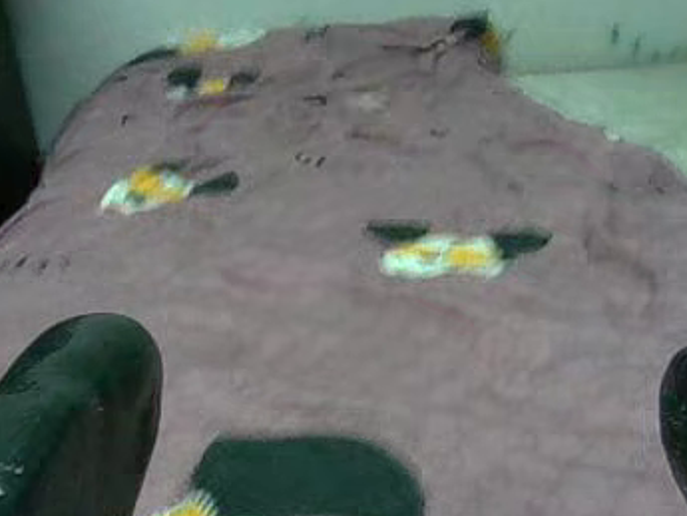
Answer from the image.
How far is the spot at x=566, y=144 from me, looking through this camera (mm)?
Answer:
847
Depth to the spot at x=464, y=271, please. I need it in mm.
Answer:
568
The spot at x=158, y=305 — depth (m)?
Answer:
0.556
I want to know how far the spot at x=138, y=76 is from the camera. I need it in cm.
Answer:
120.0
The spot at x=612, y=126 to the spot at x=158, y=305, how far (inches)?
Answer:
26.8
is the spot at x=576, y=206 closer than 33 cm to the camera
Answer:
nope
